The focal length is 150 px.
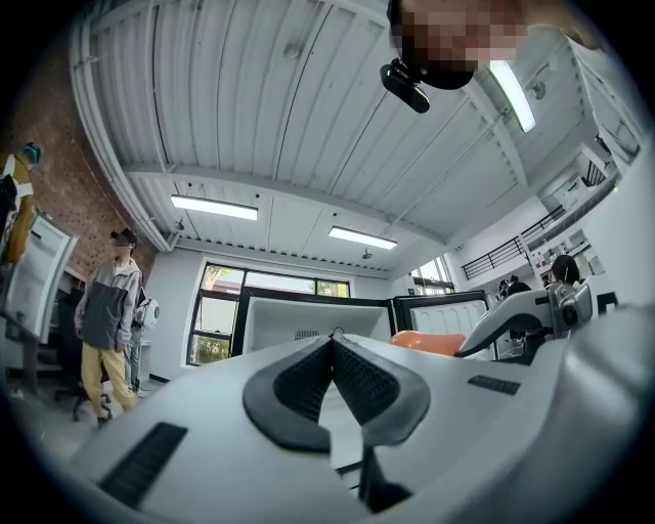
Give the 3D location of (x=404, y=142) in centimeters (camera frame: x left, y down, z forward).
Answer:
(-83.8, -132.2, 136.8)

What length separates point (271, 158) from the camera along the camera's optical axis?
151.8cm

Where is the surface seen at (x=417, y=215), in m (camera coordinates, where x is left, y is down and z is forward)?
(-1.492, -0.788, 2.371)

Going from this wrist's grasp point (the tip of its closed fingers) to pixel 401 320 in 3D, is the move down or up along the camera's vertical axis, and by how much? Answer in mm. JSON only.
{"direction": "down", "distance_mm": 113}

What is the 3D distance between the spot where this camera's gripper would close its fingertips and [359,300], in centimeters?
33.2

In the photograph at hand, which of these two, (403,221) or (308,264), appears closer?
(403,221)

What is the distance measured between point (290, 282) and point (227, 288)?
144.1 centimetres

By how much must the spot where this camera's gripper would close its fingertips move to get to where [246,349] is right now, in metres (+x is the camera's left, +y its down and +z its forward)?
(0.174, 0.122, 0.153)

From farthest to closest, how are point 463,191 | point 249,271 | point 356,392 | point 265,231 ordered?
point 249,271 → point 265,231 → point 463,191 → point 356,392

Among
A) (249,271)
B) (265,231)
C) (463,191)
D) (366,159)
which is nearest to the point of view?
(366,159)

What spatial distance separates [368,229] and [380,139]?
1.58 m

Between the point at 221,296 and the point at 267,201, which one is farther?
the point at 221,296

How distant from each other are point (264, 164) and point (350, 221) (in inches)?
61.37

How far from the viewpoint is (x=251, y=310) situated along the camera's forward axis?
0.32 metres

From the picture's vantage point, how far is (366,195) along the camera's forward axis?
6.774 feet

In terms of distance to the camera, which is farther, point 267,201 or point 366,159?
point 267,201

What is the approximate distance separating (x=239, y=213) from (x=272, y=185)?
541 mm

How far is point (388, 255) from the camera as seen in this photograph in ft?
12.09

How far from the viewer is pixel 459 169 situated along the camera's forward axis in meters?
1.54

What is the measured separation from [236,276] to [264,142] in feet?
9.37

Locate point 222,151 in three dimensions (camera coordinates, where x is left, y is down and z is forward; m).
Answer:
(1.219, -1.257, 1.340)

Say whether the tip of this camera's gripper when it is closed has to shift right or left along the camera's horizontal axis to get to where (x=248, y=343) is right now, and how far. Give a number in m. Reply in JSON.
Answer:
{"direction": "left", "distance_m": 0.176}

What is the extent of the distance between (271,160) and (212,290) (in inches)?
116.83

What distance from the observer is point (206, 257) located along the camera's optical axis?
293.6 cm

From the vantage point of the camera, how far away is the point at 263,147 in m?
1.39

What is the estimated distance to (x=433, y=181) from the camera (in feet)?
5.85

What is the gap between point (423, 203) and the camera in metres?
2.13
